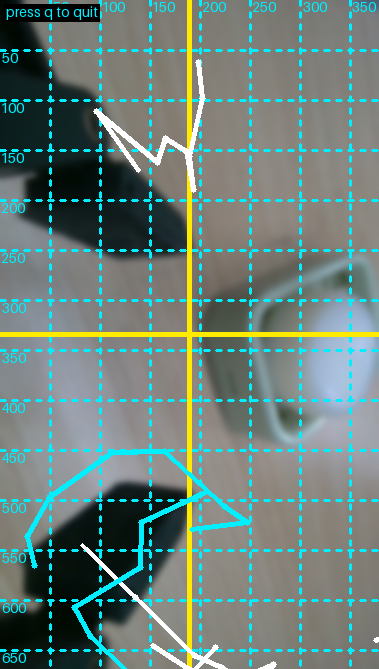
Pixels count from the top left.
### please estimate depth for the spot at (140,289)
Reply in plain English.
Close to 15.6 centimeters.

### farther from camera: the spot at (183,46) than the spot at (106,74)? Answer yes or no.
Yes.

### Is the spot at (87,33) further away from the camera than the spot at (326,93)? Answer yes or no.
No.

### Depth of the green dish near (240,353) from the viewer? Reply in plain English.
It's 16.2 centimeters away.

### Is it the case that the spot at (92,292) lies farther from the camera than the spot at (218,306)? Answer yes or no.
No.

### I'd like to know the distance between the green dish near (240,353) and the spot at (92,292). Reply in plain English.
It's about 7.3 centimeters.

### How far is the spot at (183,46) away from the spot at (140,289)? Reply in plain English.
Roughly 12.1 centimeters.

